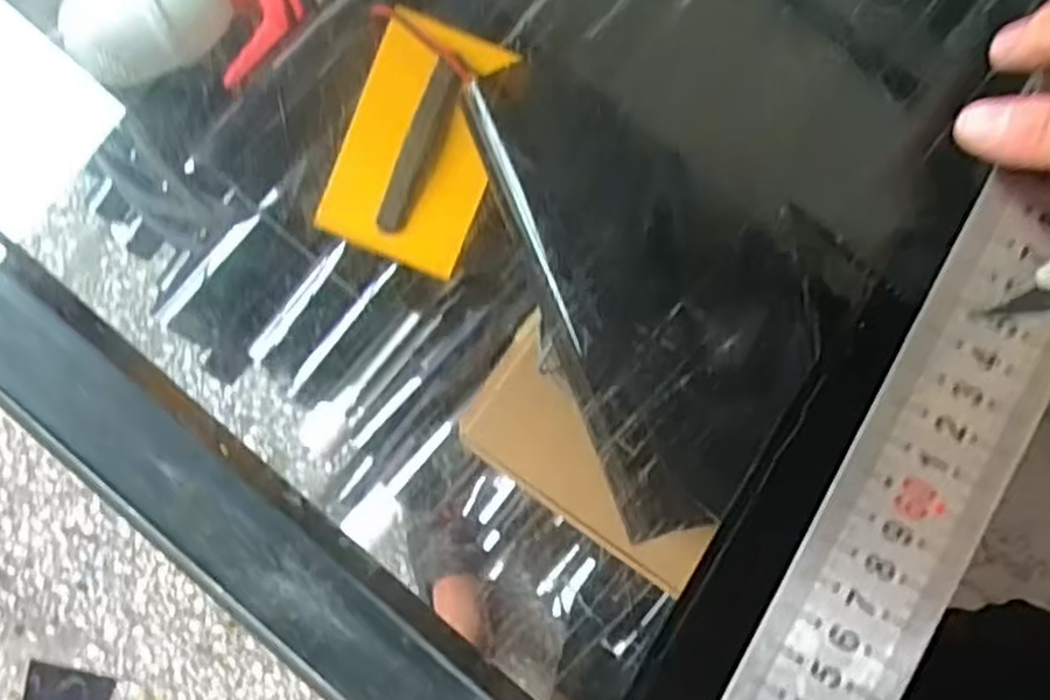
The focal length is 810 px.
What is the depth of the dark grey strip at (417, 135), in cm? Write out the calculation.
Endpoints: (451, 64), (386, 232)
True span ≈ 16.4 cm
Span in pixels = √((451 − 386)² + (232 − 64)²) = 180 px
Depth = focal length × true span / span in pixels = 810 × 16.4 / 180 = 73.8 cm
